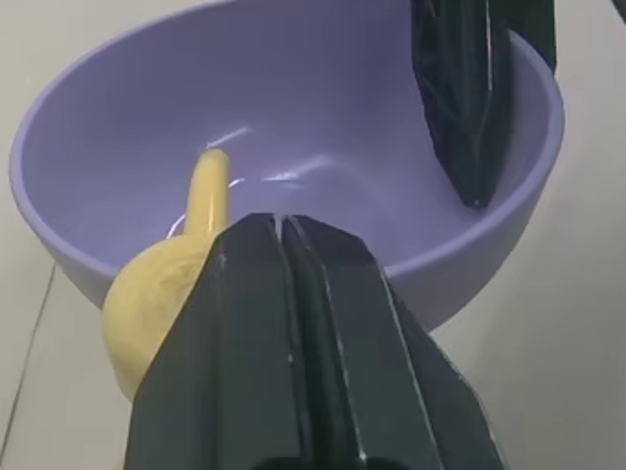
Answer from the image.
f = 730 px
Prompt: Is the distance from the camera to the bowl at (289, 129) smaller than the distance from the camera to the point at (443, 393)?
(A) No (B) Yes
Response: A

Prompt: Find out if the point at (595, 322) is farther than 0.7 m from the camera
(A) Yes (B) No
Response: B

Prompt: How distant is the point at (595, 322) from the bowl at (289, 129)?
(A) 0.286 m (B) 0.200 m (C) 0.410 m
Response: B

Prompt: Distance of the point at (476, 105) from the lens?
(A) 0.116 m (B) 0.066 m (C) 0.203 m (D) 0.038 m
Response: C

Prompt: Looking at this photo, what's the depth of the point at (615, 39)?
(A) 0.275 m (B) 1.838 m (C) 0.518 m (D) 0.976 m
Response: C

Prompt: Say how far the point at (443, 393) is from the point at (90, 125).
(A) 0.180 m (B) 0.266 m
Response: A

